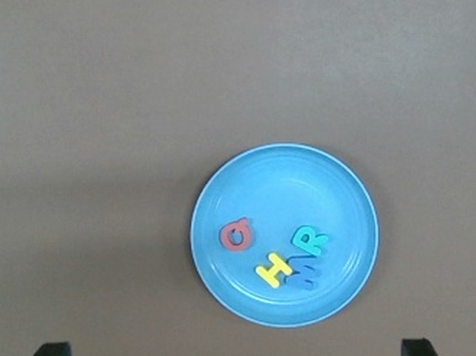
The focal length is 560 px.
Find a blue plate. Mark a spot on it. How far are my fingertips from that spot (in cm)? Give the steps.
Where the fingertips would meet: pixel (238, 348), depth ≈ 16.4 cm
Blue plate: pixel (282, 218), depth ≈ 60.3 cm
Forward = object depth − fingertip depth = 60.3 − 16.4 = 43.9 cm
Right of the fingertips ≈ 1.9 cm
Down from the fingertips ≈ 1.9 cm
Straight-line distance = √(forward² + right² + down²) = √(43.9² + 1.9² + 1.9²) = 44.0 cm
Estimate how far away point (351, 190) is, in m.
0.59
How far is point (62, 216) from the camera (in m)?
0.61
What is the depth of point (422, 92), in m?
0.59
